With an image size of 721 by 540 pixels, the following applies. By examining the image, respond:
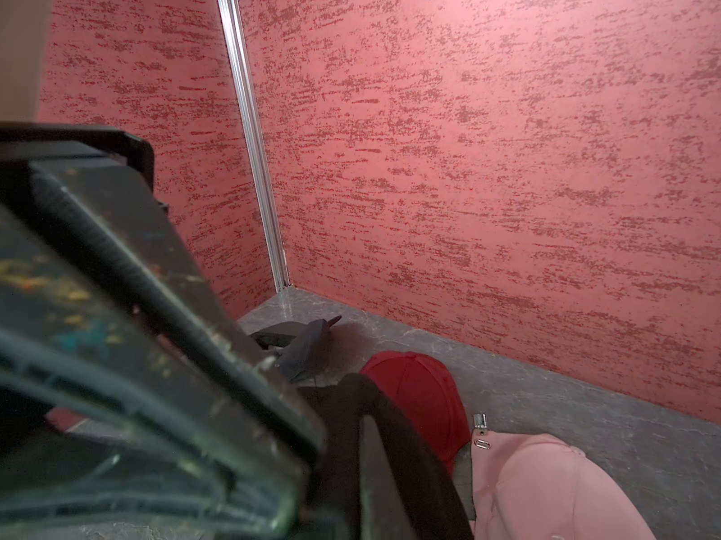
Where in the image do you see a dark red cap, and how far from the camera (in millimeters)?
[414, 393], 442 millimeters

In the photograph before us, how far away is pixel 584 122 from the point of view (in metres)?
0.425

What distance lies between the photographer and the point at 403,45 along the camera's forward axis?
51.8 centimetres

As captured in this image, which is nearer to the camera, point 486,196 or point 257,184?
point 486,196

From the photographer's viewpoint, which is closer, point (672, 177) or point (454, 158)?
point (672, 177)

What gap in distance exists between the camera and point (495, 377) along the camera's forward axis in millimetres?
592

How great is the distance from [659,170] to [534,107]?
17.6 cm

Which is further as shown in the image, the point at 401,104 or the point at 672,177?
the point at 401,104

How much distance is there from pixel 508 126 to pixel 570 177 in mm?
116

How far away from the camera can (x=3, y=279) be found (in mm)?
44

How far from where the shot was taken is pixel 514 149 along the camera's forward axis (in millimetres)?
486

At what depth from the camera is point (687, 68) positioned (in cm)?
35.6

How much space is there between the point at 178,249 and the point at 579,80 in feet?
1.752

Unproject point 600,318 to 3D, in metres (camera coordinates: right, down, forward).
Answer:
(0.396, 0.074, 0.513)

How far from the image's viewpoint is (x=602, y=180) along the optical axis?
440 mm

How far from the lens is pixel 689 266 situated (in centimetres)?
42.5

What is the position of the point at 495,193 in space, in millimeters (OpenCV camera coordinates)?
(232, -125, 529)

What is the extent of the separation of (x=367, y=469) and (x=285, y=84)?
0.789 meters
